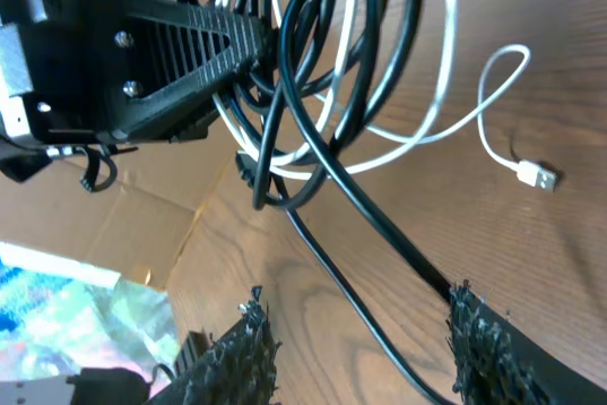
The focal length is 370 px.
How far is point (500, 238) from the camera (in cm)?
26.2
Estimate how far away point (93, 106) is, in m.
0.16
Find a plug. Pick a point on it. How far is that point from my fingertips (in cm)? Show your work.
Where the fingertips would meet: pixel (347, 334), depth ~ 9.5 cm
Plug: pixel (536, 177), depth ~ 25.6 cm
Forward = object depth - fingertip depth = 25.6 - 9.5 = 16.1 cm
Right of the fingertips ~ 13.2 cm
Down from the fingertips ~ -5.1 cm
Total distance = sqrt(forward**2 + right**2 + down**2) = sqrt(16.1**2 + 13.2**2 + (-5.1)**2) = 21.4 cm
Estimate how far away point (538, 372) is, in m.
0.06
